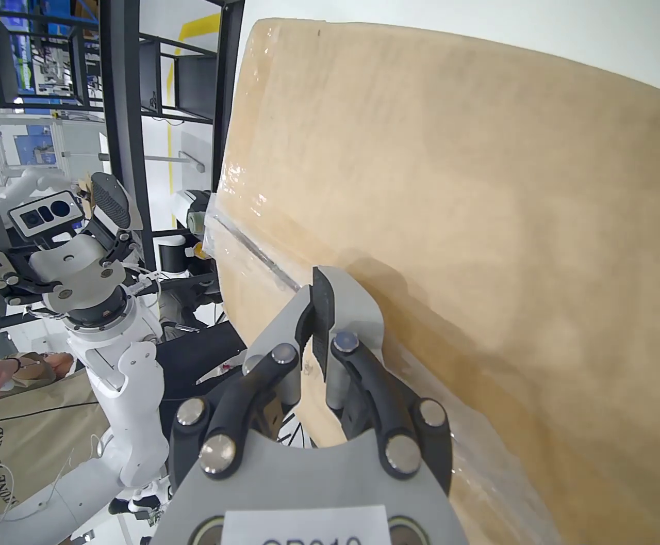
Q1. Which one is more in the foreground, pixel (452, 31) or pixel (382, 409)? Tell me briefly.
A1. Pixel (382, 409) is the nearer one.

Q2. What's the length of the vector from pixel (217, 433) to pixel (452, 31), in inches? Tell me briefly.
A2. It's about 12.5 inches.

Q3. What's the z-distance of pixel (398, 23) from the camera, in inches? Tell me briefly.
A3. The camera is 9.0 inches from pixel (398, 23).

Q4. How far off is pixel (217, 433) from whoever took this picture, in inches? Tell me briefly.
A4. The depth is 2.5 inches.

